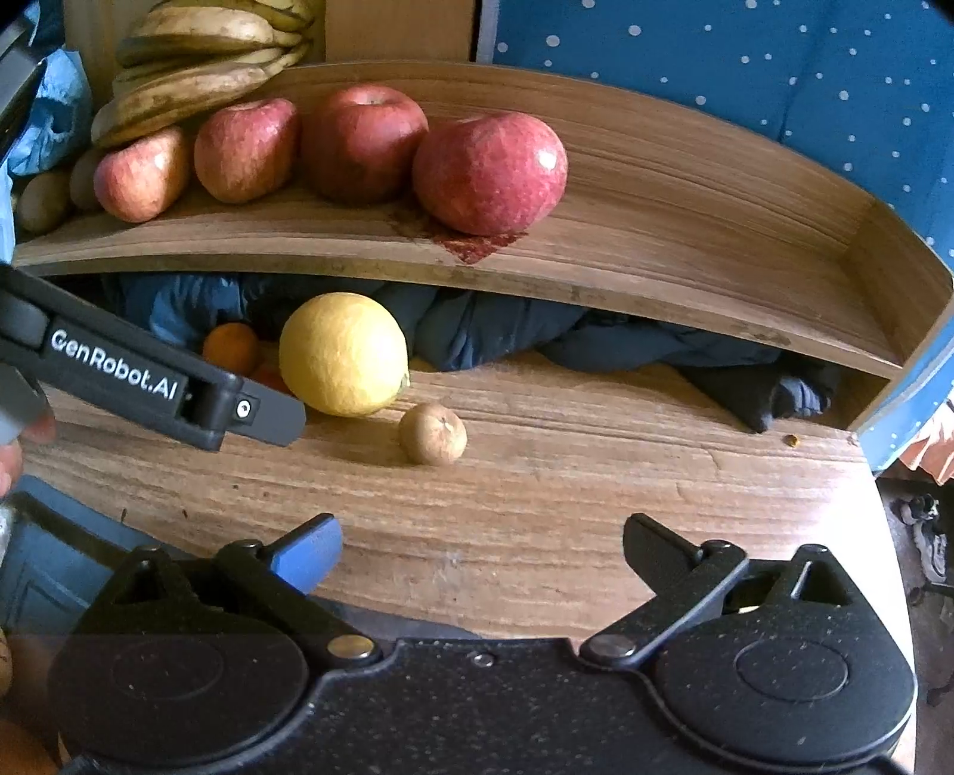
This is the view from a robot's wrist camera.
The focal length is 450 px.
<question>The pale round fruit @ 432,434 or the lemon, which is larger in reality?</question>
<answer>the lemon</answer>
<question>i want the lemon @ 343,348 where the pale round fruit @ 432,434 is. how far left/right, up/down and forward/back in camera terms?</question>
<answer>37 mm to the right, 35 mm down, 6 mm forward</answer>
